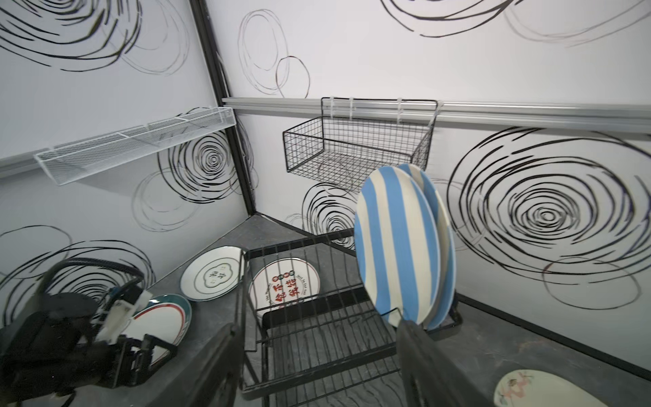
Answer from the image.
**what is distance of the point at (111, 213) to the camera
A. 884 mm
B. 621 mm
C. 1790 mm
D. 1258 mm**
B

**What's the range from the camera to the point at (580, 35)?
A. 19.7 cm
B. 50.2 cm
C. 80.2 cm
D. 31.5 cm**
D

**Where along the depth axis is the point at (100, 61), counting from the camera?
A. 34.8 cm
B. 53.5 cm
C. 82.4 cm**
B

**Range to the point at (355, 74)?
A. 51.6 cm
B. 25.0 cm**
A

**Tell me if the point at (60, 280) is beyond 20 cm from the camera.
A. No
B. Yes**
B

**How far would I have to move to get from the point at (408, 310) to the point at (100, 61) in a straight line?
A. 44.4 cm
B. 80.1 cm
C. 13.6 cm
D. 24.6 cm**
B

